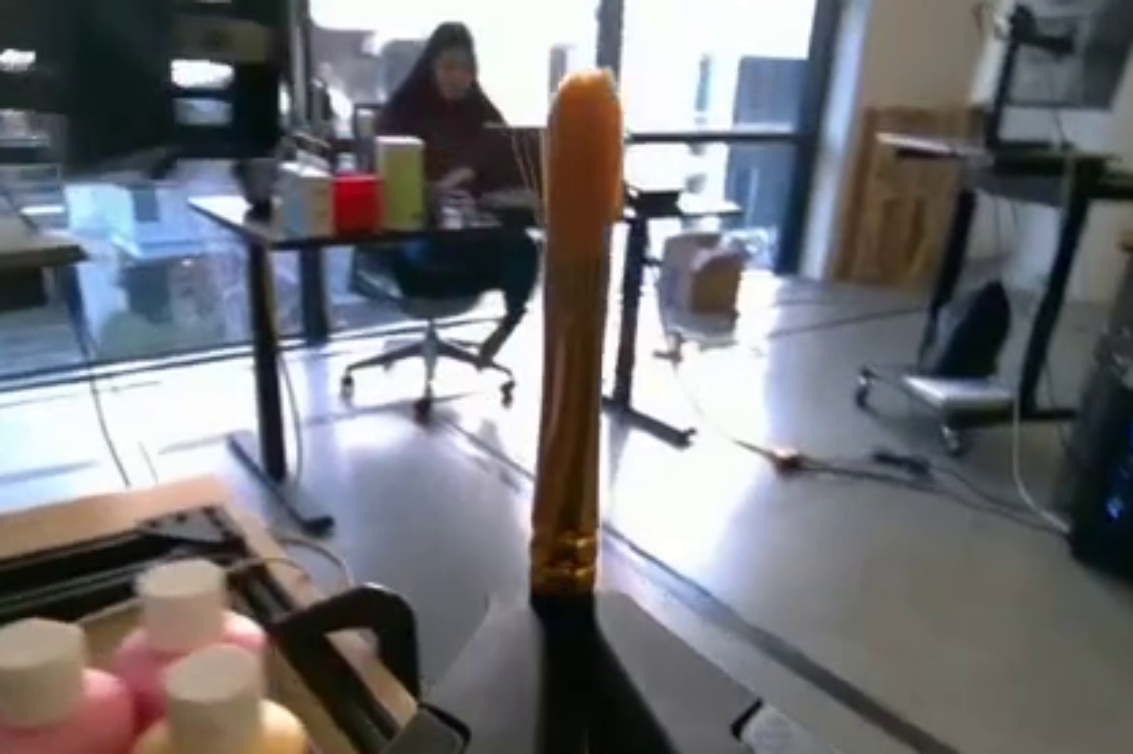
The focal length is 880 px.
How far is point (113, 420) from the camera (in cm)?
306.2
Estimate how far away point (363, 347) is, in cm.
380.0
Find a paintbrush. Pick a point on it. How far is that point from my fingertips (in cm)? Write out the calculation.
Where the fingertips would meet: at (573, 622), depth ≈ 10.9 cm
Paintbrush: at (570, 393), depth ≈ 9.4 cm
Forward = object depth − fingertip depth = 9.4 − 10.9 = -1.5 cm
Right of the fingertips ≈ -0.2 cm
Down from the fingertips ≈ -2.7 cm
Total distance = √(forward² + right² + down²) = √((-1.5)² + (-0.2)² + (-2.7)²) = 3.1 cm
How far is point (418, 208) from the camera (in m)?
2.21
